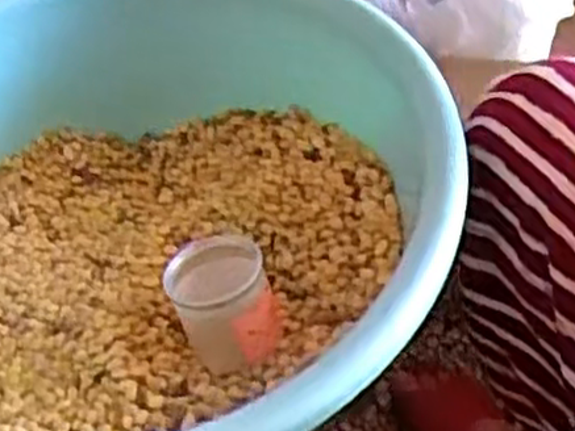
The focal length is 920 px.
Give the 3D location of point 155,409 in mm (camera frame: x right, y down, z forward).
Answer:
(-70, 103, 486)

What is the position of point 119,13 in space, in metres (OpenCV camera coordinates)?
(-0.118, -0.141, 0.641)

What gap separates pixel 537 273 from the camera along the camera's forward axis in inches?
20.04

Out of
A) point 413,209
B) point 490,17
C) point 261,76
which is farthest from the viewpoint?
point 490,17

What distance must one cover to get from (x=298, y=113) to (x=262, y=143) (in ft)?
0.110

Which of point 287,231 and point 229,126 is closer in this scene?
point 287,231

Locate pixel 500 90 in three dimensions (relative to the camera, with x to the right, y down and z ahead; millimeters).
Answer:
(121, -72, 535)

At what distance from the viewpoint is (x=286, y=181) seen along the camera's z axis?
607 millimetres

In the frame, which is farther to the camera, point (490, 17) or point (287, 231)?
point (490, 17)

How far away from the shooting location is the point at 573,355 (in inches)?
19.86

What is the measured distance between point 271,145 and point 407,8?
1.270ft

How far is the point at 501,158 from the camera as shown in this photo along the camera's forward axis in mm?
512

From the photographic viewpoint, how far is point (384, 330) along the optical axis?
0.426m

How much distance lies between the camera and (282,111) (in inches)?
26.30

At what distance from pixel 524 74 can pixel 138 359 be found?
10.50 inches

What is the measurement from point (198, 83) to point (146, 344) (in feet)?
0.753

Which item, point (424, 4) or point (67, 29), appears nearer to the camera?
point (67, 29)

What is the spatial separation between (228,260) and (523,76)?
0.634 feet

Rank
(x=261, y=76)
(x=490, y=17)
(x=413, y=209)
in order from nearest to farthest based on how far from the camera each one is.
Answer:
1. (x=413, y=209)
2. (x=261, y=76)
3. (x=490, y=17)

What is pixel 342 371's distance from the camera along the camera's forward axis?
1.353 ft

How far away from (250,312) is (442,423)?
1.533ft

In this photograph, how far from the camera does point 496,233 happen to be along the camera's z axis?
525mm

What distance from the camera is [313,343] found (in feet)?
1.700
